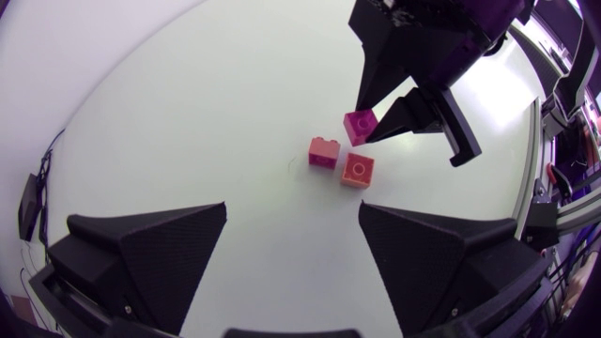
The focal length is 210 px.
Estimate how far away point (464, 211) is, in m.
0.20
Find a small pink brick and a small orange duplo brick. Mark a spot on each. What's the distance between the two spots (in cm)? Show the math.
Small pink brick: pixel (360, 120), depth ≈ 21.1 cm
Small orange duplo brick: pixel (358, 172), depth ≈ 22.8 cm
Difference across the image ≈ 5.5 cm
Depth difference = 22.8 − 21.1 = 1.7 cm
Total distance = √(difference across the image² + depth difference²) = √(5.5² + 1.7²) = 5.8 cm
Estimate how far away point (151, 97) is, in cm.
33.3
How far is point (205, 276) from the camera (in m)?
0.21
